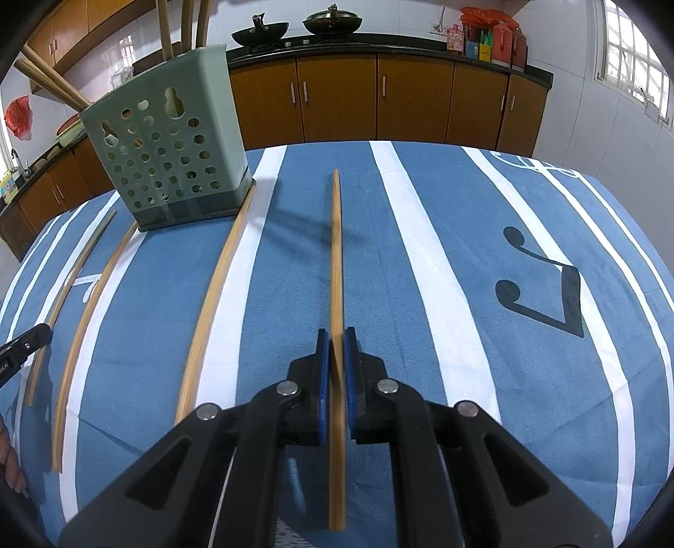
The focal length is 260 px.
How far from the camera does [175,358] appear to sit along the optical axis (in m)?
0.12

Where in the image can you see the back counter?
[379,42]

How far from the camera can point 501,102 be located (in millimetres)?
1017

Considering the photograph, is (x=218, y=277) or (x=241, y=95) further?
(x=241, y=95)

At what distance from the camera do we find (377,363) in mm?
95

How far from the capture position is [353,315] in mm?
141

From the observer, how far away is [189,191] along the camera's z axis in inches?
7.30

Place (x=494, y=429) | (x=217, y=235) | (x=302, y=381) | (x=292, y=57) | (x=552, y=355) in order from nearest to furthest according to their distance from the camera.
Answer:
(x=494, y=429)
(x=302, y=381)
(x=552, y=355)
(x=217, y=235)
(x=292, y=57)

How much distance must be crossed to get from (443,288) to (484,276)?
0.04 meters

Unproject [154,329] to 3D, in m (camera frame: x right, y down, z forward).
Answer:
(-0.119, 0.036, 0.137)

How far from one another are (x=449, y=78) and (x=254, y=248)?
1417 millimetres

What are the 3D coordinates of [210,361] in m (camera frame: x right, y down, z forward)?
(-0.069, 0.047, 0.125)

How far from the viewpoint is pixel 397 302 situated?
0.15 m

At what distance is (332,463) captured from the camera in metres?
0.09

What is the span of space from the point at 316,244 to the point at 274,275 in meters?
0.04

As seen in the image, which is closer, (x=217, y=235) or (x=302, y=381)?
(x=302, y=381)

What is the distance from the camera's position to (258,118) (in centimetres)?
107.2

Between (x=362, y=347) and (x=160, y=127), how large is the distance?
0.20 m
